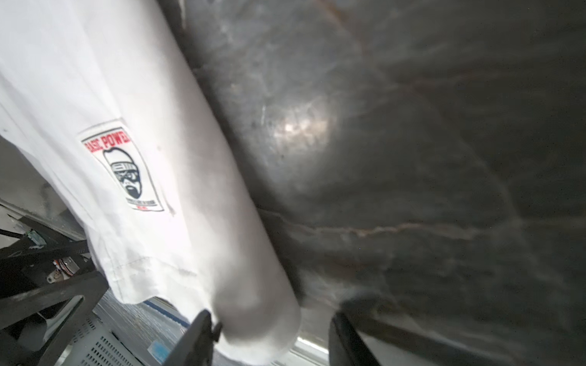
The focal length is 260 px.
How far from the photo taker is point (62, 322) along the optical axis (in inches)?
6.68

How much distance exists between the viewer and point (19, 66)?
0.277ft

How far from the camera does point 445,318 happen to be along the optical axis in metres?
0.073

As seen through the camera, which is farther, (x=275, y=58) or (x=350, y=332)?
(x=350, y=332)

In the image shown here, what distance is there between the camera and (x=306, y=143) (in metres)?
0.063

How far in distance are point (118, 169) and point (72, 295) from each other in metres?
0.134

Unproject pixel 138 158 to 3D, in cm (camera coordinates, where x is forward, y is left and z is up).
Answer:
(8.5, 5.4, 0.8)

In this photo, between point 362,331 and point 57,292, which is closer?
point 362,331

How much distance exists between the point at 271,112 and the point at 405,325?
0.072 metres

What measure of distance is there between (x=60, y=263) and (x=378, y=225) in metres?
0.259

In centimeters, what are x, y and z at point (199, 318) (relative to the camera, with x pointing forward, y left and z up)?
(8.7, 3.2, -4.3)

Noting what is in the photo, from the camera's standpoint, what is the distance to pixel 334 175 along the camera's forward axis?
0.212 feet

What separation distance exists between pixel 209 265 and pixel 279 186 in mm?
41

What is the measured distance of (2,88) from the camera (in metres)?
0.110

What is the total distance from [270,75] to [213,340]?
88mm

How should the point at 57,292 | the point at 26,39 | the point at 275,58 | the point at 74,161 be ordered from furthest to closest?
1. the point at 57,292
2. the point at 74,161
3. the point at 26,39
4. the point at 275,58

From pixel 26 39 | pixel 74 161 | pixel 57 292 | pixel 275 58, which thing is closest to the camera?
pixel 275 58

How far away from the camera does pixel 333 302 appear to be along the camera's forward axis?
0.096 metres

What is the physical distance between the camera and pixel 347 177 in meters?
0.063

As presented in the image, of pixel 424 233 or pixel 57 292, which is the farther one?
pixel 57 292

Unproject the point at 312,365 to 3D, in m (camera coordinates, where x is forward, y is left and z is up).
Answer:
(0.135, -0.009, -0.087)

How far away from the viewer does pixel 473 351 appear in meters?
0.075

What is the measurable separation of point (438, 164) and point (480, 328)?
0.045 meters
